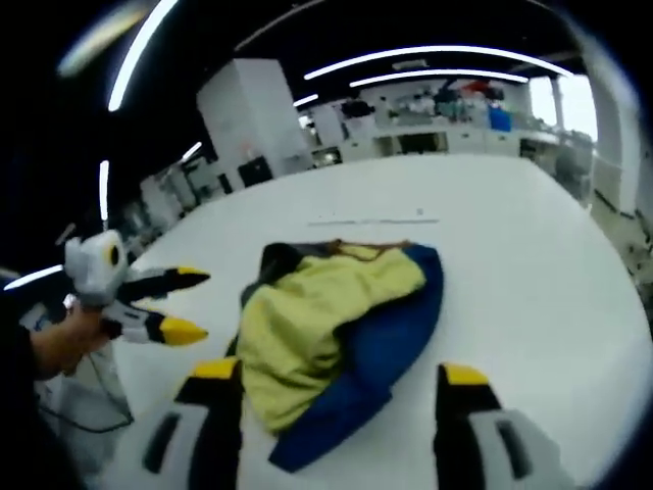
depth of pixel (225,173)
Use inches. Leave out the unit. 107.5
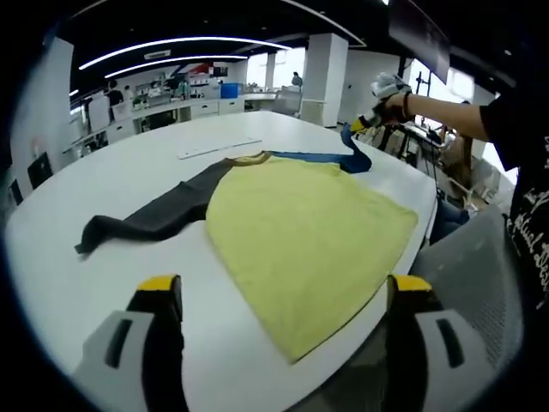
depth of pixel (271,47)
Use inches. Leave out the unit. 181.0
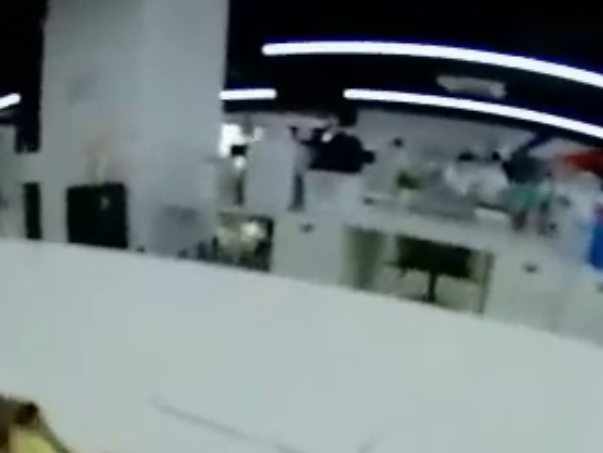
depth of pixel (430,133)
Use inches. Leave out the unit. 247.7
